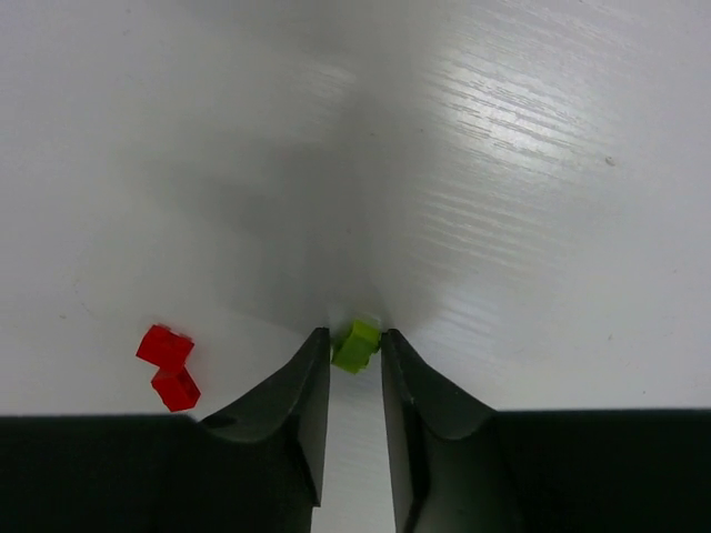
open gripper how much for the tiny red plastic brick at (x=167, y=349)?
approx. 1.5 cm
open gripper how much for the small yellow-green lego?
approx. 1.1 cm
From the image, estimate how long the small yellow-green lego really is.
approx. 1.7 cm
